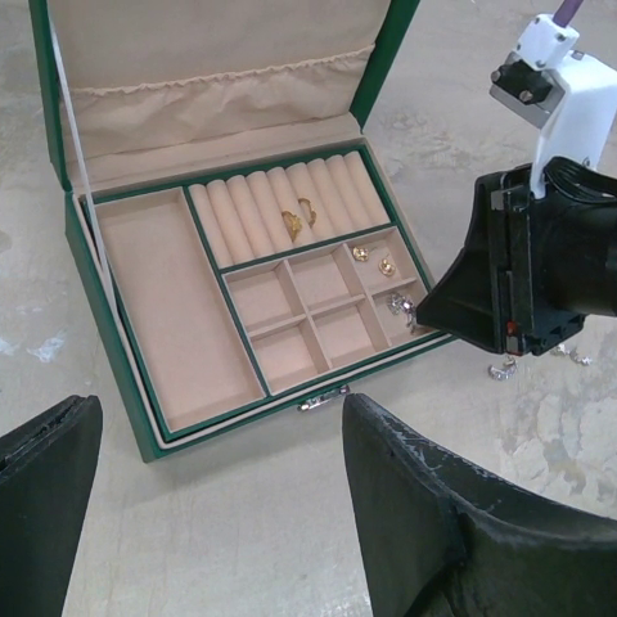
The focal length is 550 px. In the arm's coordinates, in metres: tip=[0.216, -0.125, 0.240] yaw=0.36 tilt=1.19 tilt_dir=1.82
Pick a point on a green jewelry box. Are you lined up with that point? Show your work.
Green jewelry box: pixel (253, 269)
Going straight down, the gripper lands at: (138, 469)
Offset right in the image ≈ 0.060 m
Offset up in the image ≈ 0.124 m
Image right, in the arm's axes = (cos(yaw), sin(yaw)) = (cos(0.36), sin(0.36)) = (0.936, 0.352)
Image up, in the arm's axes = (-sin(yaw), cos(yaw)) = (-0.352, 0.936)
Move = offset right · image right + offset up · image up = 0.060 · (0.936, 0.352) + 0.124 · (-0.352, 0.936) = (0.013, 0.137) m
New position = tip + move = (0.216, -0.125) + (0.013, 0.137) = (0.229, 0.012) m
Distance to move = √(0.013² + 0.137²) = 0.138 m
Lined up (within 0.02 m)? 0.138 ≥ 0.02, so no
